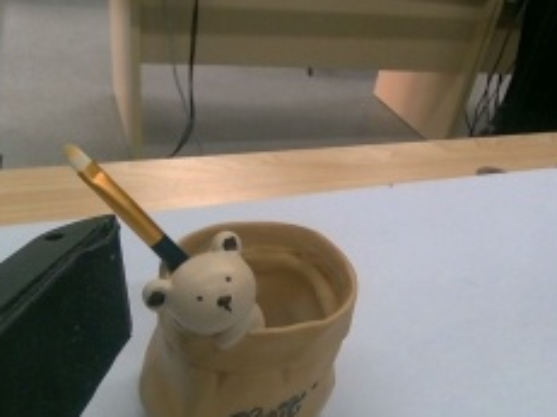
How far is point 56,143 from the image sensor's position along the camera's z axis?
1796 mm

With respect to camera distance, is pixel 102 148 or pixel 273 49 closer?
pixel 273 49

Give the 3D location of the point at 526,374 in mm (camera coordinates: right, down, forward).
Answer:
(139, 93, 277)

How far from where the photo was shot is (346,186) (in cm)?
45.8

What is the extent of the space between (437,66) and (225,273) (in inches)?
72.27

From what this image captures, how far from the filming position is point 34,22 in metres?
2.703

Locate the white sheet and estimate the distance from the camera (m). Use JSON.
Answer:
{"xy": [493, 336], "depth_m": 0.299}

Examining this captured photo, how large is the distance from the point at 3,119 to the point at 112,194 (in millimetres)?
1946

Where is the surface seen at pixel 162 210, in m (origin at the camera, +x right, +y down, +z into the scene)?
(-0.077, 0.002, 0.363)

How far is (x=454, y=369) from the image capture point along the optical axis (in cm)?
27.5

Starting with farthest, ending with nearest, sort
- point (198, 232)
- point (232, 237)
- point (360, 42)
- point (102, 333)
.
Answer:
point (360, 42) > point (198, 232) > point (232, 237) > point (102, 333)

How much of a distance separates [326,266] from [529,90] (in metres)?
1.472

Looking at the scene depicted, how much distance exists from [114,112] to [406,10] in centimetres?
111.3

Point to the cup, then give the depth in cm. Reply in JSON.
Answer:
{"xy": [249, 355], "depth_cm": 18.3}

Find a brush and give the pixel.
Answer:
(126,203)

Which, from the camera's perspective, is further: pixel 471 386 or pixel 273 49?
pixel 273 49

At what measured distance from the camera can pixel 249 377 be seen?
7.46 inches

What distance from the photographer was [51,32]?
263.1 cm

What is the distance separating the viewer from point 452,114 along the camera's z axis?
194.2 centimetres

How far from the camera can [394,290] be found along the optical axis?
1.063ft
